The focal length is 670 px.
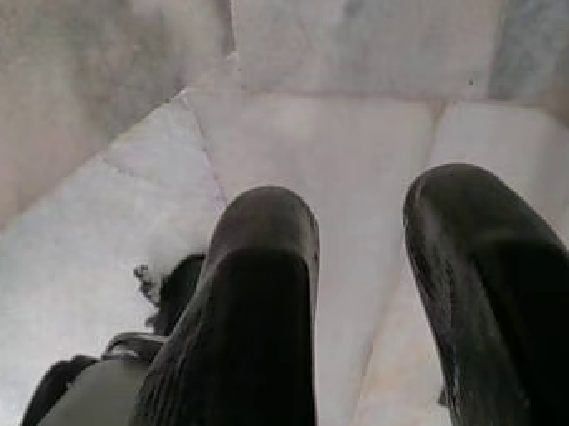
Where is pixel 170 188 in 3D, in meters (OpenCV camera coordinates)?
(-0.109, -0.024, 0.639)

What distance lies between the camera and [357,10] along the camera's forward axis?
0.620 metres

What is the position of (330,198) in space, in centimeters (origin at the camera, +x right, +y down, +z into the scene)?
(4.4, -1.4, 64.0)

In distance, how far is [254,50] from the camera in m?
0.625

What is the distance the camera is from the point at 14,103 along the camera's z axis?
631 mm

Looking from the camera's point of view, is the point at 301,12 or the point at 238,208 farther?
the point at 301,12

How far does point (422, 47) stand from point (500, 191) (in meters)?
0.565

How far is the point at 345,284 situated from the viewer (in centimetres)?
65.0

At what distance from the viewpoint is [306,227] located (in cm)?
10.2

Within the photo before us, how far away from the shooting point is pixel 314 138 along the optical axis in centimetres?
63.3

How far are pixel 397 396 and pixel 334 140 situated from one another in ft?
0.850

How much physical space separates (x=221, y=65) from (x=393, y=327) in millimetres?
300

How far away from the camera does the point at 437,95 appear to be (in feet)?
2.066

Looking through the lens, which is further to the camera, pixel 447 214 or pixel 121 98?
pixel 121 98

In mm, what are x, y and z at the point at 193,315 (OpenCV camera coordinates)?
(-10, 12, 77)

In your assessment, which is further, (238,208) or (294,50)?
(294,50)

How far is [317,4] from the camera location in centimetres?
62.0

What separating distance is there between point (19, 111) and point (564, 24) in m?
0.519

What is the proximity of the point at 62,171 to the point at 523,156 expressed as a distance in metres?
0.438

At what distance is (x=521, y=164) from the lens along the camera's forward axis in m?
0.639

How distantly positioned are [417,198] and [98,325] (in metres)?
0.600
